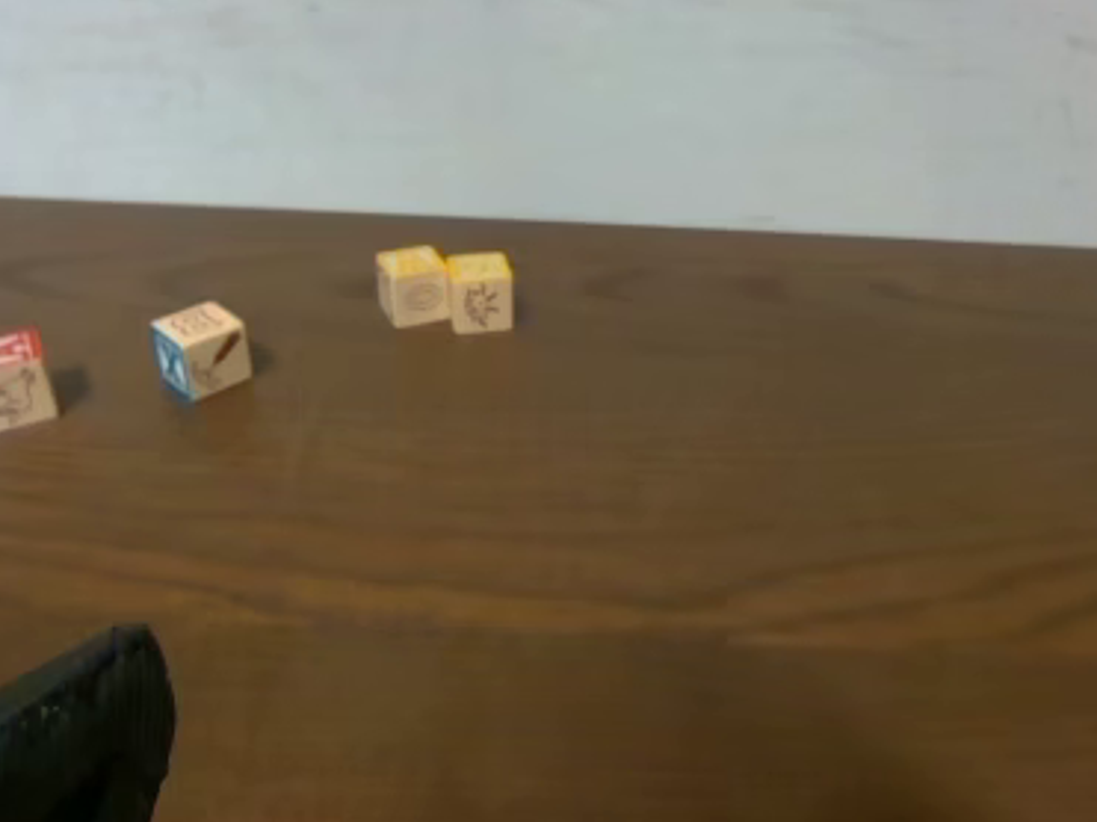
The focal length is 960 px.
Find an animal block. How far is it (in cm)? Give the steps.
Location: (202, 350)
Edges: (189, 308), (217, 392)
Size in the image = √((217 - 189)² + (392 - 308)²) = 89 px
True size ≈ 3.9 cm
Distance = focal length · true size / size in the image = 960 · 3.9 / 89 = 42.1 cm
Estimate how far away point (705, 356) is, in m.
0.472
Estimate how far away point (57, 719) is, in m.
0.078
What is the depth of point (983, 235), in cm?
60.5
